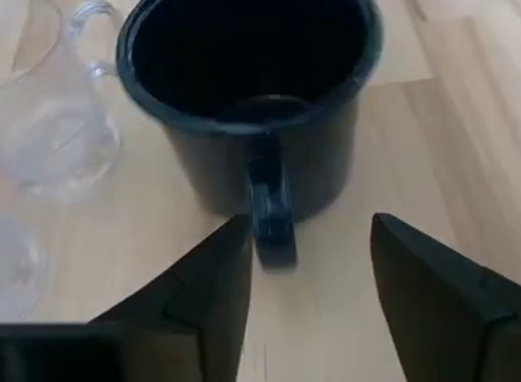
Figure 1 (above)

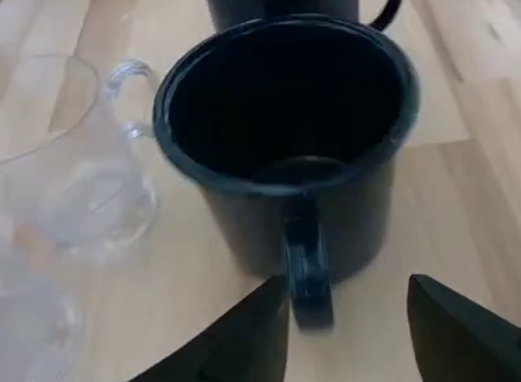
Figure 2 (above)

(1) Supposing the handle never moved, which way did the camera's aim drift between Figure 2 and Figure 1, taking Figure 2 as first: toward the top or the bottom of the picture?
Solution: the bottom
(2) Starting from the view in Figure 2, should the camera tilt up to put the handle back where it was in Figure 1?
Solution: no
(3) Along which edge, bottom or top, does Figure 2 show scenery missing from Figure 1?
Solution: top
